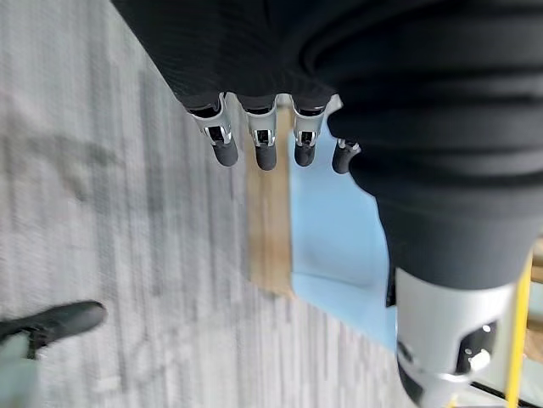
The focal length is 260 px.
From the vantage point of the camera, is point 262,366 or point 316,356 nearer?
point 262,366

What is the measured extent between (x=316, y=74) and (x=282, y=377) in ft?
3.20

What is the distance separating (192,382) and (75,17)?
0.80m

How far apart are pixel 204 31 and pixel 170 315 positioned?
2.098 feet

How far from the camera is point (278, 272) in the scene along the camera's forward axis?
665 mm

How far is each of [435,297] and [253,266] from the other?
0.69 m

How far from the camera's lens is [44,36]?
0.45 meters

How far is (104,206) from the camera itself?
51.7 cm

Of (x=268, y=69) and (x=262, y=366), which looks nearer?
(x=268, y=69)

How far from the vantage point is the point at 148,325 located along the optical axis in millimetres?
575

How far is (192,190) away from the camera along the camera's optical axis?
24.30 inches

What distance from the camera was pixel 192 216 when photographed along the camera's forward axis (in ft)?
2.03

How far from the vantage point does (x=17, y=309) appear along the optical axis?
44.8cm

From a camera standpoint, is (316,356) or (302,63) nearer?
(302,63)

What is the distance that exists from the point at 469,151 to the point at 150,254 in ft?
2.00

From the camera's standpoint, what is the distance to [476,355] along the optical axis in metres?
0.06

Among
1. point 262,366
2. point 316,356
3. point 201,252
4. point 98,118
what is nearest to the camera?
point 98,118

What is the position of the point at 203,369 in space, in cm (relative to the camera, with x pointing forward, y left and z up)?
(66.5, 18.5, -37.4)

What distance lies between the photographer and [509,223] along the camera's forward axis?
0.05m

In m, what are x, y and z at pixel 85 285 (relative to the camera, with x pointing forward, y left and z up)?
(0.503, 0.363, -0.124)

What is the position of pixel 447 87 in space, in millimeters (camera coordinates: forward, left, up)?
(46, -29, 23)

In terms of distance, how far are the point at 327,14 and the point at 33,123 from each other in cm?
60.1

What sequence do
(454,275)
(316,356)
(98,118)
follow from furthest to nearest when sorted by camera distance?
(316,356) > (98,118) > (454,275)
